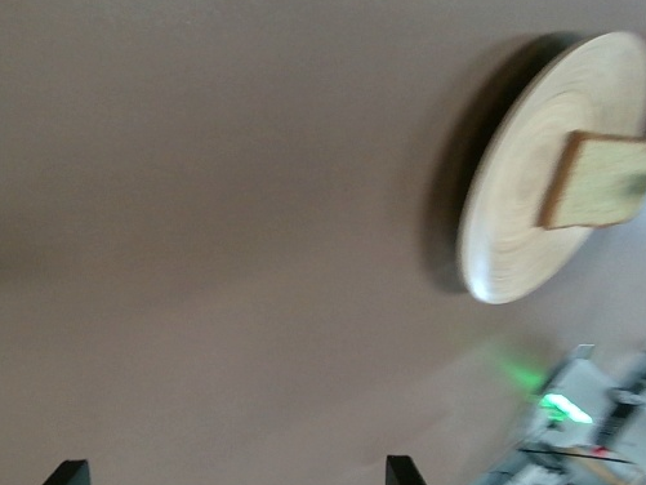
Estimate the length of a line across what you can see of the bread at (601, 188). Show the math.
Actual span ≈ 12.2 cm
Endpoints: (587, 226), (621, 137)
Span in the image = sqrt((621 - 587)^2 + (226 - 137)^2) = 95 px
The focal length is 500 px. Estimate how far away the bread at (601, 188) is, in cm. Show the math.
Distance = focal length * actual span / span in the image = 500 * 12.2 / 95 = 64.2 cm
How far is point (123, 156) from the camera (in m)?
0.29
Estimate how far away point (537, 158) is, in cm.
54.6
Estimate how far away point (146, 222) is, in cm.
32.1
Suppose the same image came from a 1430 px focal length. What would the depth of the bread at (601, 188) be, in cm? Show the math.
Distance = focal length * actual span / span in the image = 1430 * 12.2 / 95 = 183.6 cm
